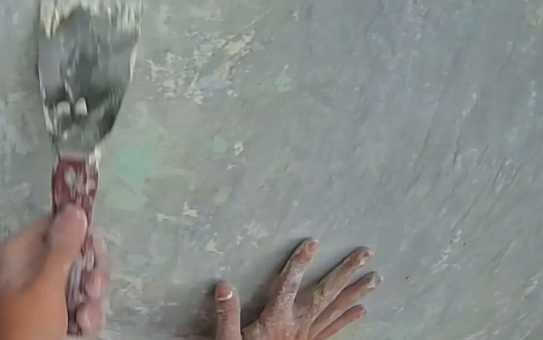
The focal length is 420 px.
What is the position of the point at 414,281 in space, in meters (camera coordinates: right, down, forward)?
(0.135, 0.099, 0.359)

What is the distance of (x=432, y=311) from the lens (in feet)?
1.27

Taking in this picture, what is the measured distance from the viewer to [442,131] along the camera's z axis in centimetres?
28.1

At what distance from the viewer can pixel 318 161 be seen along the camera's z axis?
28.4 cm

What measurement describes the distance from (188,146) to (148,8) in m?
0.09

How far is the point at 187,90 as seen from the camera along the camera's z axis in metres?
0.25

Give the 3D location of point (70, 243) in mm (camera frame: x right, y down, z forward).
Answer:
(-107, 41, 208)

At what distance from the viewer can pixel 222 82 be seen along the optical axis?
0.25m

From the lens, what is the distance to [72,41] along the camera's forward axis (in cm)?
21.2

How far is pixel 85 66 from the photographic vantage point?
0.22m

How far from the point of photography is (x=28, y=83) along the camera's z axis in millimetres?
232

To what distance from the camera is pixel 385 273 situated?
0.35 metres

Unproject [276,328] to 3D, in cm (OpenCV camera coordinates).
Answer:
(1.0, 12.3, 31.8)
